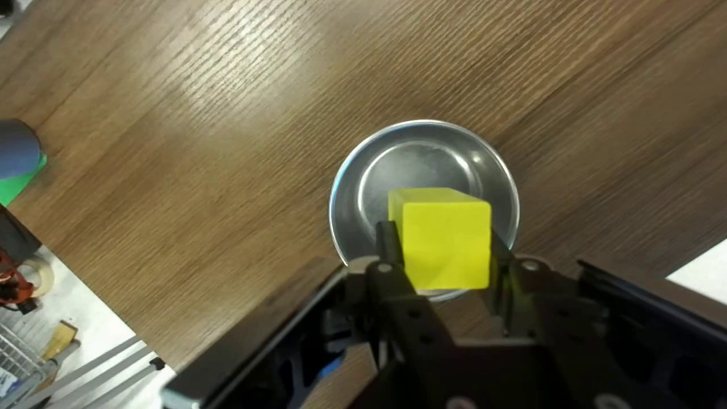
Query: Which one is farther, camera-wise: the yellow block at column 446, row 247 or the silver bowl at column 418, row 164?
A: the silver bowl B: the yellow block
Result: A
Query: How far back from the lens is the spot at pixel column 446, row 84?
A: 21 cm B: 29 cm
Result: B
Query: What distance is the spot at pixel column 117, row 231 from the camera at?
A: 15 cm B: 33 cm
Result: B
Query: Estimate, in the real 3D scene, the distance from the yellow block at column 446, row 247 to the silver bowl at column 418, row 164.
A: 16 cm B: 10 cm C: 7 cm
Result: A
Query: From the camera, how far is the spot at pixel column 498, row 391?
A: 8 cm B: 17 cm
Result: A
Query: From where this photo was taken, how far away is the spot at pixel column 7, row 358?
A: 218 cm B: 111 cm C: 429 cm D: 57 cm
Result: B
